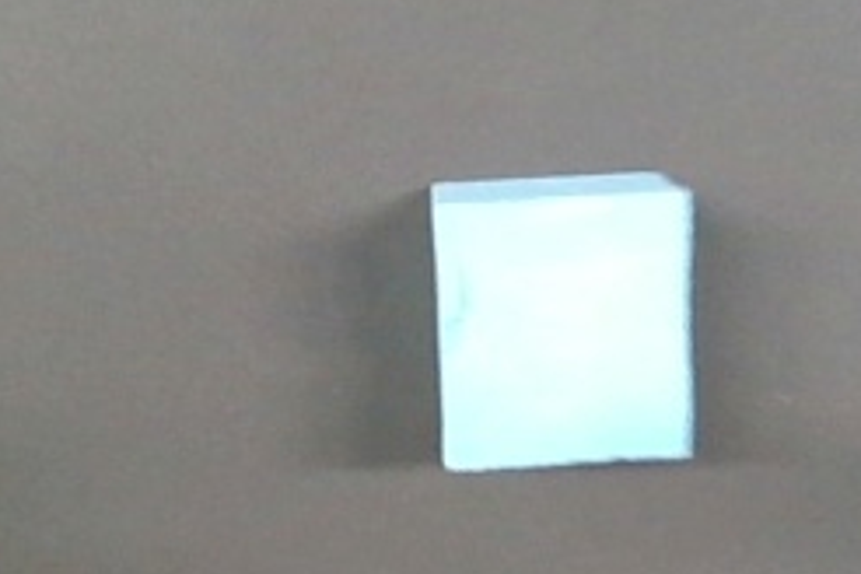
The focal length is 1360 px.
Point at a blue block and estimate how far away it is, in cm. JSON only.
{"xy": [565, 274], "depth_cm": 30.6}
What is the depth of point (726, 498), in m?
0.381
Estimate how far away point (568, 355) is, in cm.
30.9
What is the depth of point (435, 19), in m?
0.347
